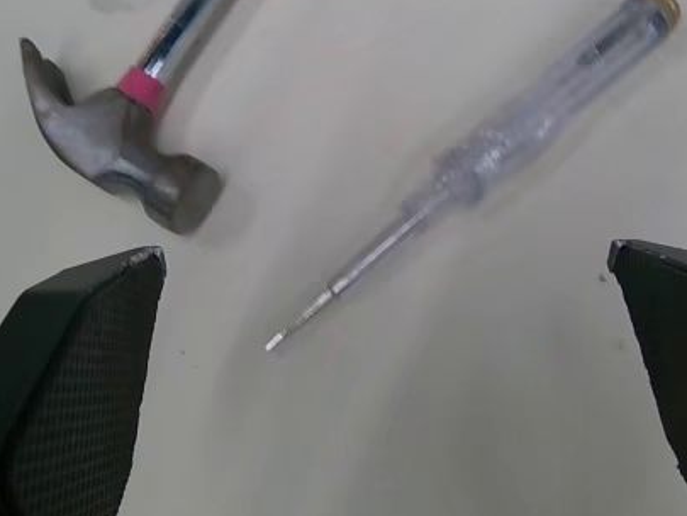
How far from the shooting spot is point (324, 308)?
163 millimetres

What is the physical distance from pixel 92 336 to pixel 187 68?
0.127 metres

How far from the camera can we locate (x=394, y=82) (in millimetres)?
171

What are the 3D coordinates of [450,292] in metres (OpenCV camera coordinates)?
(0.025, 0.008, 0.157)

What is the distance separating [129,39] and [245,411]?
0.363ft

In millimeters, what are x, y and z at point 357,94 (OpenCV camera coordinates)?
(4, -43, 173)

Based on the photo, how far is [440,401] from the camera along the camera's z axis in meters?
0.152

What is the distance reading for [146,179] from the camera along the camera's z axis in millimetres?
166

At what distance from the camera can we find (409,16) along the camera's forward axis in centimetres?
17.4

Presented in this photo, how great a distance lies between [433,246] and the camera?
6.32 inches

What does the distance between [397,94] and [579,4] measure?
5.1cm

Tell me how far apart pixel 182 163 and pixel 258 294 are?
38mm

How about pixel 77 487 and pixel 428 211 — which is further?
pixel 428 211

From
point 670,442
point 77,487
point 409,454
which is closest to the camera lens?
point 77,487

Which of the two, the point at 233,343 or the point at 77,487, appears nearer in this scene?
the point at 77,487

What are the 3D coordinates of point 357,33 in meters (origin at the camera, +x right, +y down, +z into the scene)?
(0.004, -0.061, 0.176)

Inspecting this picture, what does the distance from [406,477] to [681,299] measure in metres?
0.082

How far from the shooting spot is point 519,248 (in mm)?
156

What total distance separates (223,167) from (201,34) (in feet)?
0.130

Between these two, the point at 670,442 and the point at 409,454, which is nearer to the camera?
the point at 670,442

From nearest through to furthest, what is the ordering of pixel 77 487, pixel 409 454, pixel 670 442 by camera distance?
pixel 77 487, pixel 670 442, pixel 409 454

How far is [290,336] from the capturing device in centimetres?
16.3

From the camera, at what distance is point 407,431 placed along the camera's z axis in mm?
152
